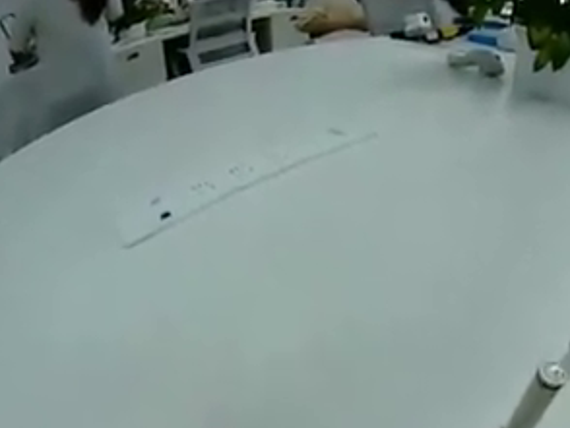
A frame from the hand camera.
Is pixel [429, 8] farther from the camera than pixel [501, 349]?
yes
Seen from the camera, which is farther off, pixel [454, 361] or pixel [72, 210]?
pixel [72, 210]
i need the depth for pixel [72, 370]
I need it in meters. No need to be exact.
approximately 0.23m
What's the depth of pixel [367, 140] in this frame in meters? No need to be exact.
approximately 0.45m
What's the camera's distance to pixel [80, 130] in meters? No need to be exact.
approximately 0.71m
